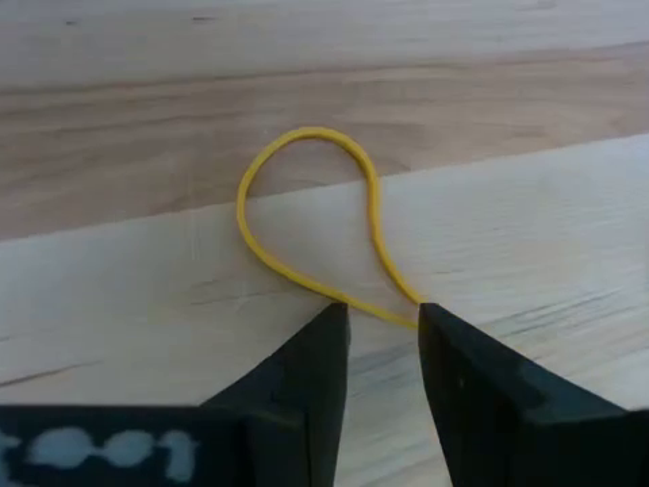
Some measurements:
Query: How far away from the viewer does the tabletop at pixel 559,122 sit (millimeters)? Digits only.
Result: 120
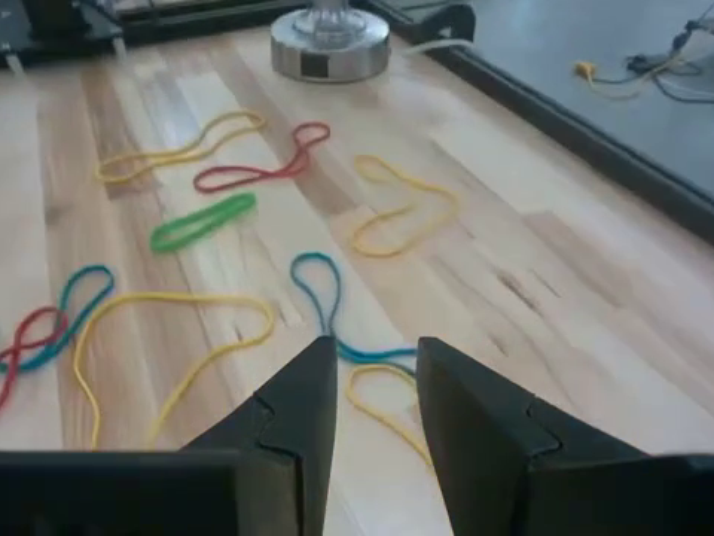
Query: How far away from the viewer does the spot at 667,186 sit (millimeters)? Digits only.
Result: 352
